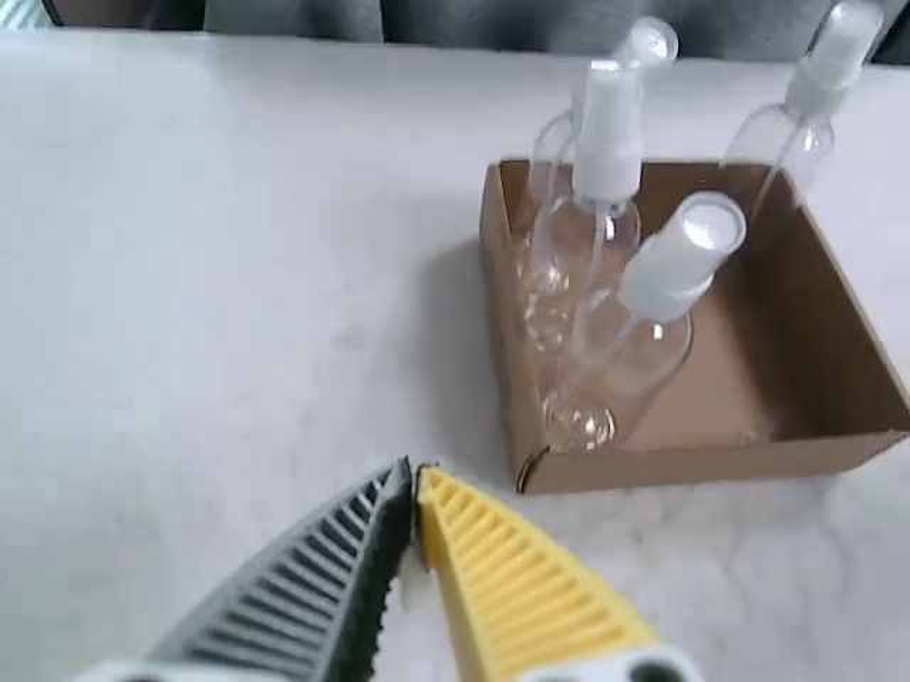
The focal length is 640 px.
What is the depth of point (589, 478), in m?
0.26
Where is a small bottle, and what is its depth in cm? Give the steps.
Position in the image: (630, 341)
Opposite edges: (586, 295), (690, 347)
Apparent size = √((690 − 586)² + (347 − 295)²) = 116 px
Real size ≈ 4.0 cm
Distance from the camera = focal length × real size ÷ apparent size = 640 × 4.0 ÷ 116 = 22.1 cm
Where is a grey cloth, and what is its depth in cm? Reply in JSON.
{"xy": [731, 29], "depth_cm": 45.6}
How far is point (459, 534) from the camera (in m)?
0.11
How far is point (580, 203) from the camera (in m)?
0.23
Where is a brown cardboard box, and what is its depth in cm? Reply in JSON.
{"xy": [788, 351], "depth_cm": 31.2}
